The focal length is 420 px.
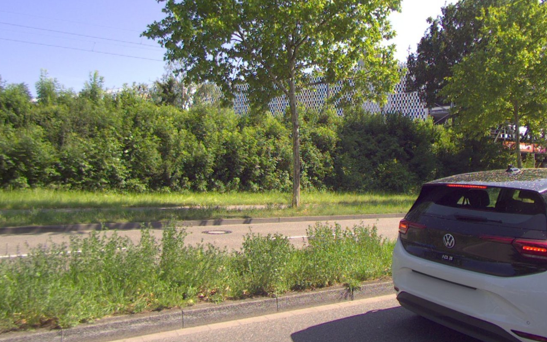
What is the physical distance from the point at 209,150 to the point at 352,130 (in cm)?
1600

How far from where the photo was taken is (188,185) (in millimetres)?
24769

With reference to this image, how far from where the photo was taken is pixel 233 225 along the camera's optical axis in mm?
11457

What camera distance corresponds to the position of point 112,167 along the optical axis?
22881 mm

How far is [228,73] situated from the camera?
49.4 feet

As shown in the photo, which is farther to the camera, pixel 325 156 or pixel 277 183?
pixel 325 156

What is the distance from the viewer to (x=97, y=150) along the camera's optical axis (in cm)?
2347

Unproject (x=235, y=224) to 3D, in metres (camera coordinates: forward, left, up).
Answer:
(11.88, 1.04, -1.44)

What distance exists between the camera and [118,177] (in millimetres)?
23514

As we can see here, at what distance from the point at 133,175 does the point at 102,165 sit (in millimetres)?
1645

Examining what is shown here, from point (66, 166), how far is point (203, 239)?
53.4 feet

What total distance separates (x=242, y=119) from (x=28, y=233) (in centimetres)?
2016

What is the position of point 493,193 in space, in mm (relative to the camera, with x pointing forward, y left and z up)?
(3196, -1725, -167)

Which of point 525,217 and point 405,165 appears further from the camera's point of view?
point 405,165

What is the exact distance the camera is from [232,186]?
83.7ft

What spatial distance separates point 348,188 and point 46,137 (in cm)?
1887

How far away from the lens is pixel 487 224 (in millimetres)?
2940

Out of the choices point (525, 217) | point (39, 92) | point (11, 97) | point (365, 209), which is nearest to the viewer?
point (525, 217)

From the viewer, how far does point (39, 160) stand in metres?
21.9

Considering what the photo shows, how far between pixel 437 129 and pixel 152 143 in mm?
28438

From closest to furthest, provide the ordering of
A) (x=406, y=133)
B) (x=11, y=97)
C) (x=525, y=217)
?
(x=525, y=217) < (x=11, y=97) < (x=406, y=133)

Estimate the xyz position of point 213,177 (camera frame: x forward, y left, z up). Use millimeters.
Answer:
(25246, 3542, -383)

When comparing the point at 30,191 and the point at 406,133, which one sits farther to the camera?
the point at 406,133
